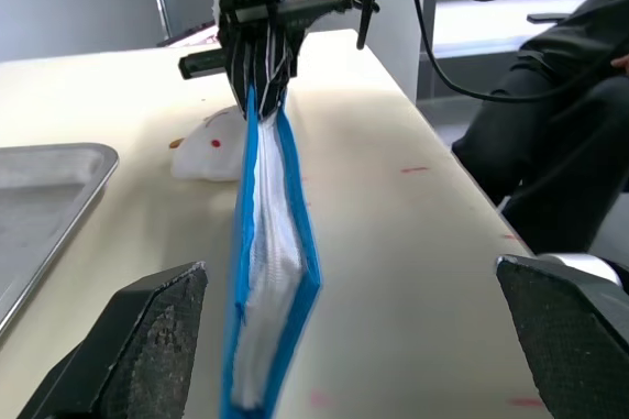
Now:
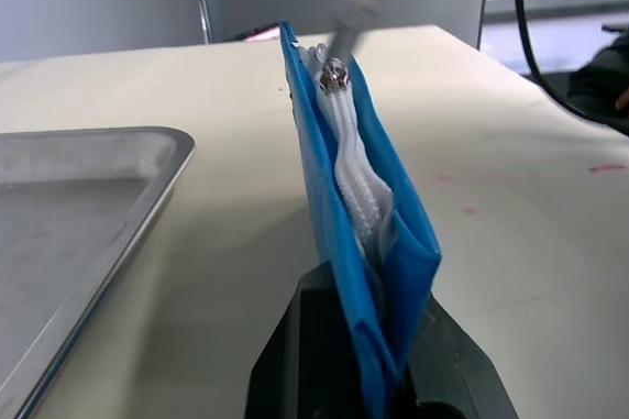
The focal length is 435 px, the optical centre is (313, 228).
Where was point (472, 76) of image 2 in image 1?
[360, 89]
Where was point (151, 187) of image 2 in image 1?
[84, 190]
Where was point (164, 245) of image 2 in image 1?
[91, 234]
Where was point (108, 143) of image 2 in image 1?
[53, 157]
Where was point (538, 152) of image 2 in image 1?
[376, 157]
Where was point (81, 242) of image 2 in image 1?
[32, 233]
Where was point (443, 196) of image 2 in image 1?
hidden
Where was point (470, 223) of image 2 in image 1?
hidden
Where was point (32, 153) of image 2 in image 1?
out of view
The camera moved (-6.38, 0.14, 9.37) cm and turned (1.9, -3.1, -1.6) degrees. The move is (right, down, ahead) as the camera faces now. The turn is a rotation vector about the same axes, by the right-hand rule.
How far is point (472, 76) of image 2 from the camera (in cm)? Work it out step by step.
Same point in image 1: (360, 89)
Lens distortion: small
Corrected for the turn = (360, 89) rotated by (-1.9, 3.1, 1.6) degrees = (387, 105)
Shift in x = 387 - 472 = -85 px
Pixels from centre = 387 - 313 = 74 px
Depth = (focal length * move right - pixels from centre * move ahead) / shift = (435 * (-6.38) - 74 * 9.37) / (-85) = (-2775.3 - 693.38) / (-85) = -3468.68 / (-85) = 40.8 cm
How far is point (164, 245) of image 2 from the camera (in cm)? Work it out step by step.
Same point in image 1: (91, 234)
Lens distortion: small
Corrected for the turn = (91, 234) rotated by (-1.9, 3.1, 1.6) degrees = (119, 242)
Shift in x = 119 - 164 = -45 px
Pixels from centre = 119 - 313 = -194 px
Depth = (focal length * move right - pixels from centre * move ahead) / shift = (435 * (-6.38) - (-194) * 9.37) / (-45) = (-2775.3 - (-1817.78)) / (-45) = -957.52 / (-45) = 21.3 cm
